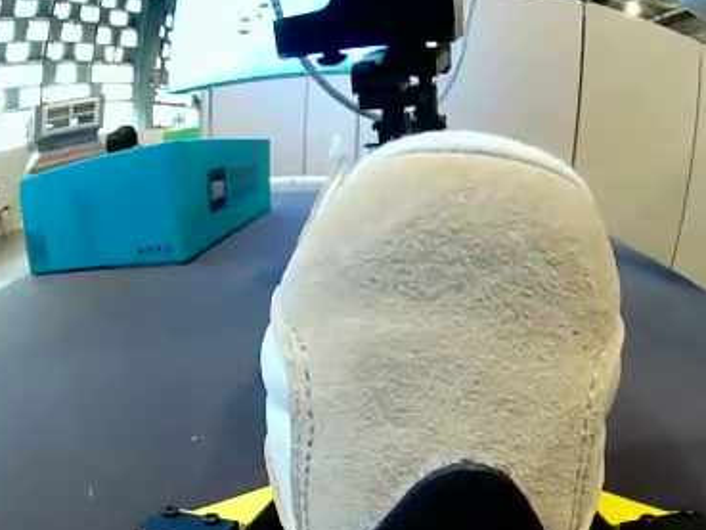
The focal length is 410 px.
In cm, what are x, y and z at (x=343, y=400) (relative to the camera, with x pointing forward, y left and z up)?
(6.3, 0.2, -2.2)

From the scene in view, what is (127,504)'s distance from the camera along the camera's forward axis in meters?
0.125

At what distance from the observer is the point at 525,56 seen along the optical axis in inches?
73.75

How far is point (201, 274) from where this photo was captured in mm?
404

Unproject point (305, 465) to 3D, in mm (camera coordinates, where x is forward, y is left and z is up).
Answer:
(64, 9, -34)

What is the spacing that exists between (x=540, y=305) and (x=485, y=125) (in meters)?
2.238

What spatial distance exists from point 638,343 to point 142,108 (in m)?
5.944

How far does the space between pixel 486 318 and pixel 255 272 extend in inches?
14.25

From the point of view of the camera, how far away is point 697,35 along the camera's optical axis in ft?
6.596

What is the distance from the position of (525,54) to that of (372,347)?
7.676 feet

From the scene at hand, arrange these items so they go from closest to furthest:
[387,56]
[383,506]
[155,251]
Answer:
[383,506]
[387,56]
[155,251]

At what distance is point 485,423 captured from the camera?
57mm

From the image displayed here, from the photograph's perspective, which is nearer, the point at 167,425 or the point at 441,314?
the point at 441,314

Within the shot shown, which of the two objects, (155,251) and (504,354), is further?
(155,251)

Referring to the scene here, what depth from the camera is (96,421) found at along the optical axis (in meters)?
0.175

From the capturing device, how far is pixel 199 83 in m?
1.541

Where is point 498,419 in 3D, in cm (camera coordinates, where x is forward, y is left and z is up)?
(5.7, -2.3, -2.4)

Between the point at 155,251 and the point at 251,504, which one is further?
the point at 155,251

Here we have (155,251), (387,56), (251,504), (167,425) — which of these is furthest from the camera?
(155,251)

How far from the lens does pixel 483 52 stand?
76.17 inches

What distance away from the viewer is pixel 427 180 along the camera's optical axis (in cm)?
6.3

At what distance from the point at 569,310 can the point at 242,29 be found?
1810 mm

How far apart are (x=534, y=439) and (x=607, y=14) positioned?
8.516 ft
